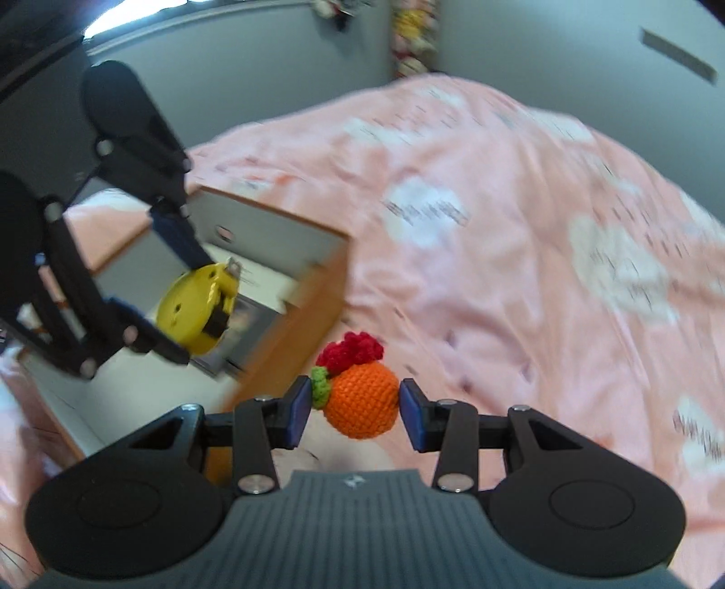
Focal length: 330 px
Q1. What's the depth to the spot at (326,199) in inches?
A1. In camera coordinates, the spot at (326,199) has a depth of 20 inches.

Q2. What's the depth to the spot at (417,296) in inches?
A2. In camera coordinates, the spot at (417,296) has a depth of 16 inches.

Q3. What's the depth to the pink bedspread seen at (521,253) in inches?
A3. In camera coordinates, the pink bedspread seen at (521,253) has a depth of 15 inches.

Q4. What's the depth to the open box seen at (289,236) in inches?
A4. In camera coordinates, the open box seen at (289,236) has a depth of 14 inches.

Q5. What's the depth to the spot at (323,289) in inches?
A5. In camera coordinates, the spot at (323,289) has a depth of 12 inches.

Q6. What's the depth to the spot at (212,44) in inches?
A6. In camera coordinates, the spot at (212,44) has a depth of 41 inches.

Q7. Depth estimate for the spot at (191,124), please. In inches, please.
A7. Measured from the camera, the spot at (191,124) is 48 inches away.

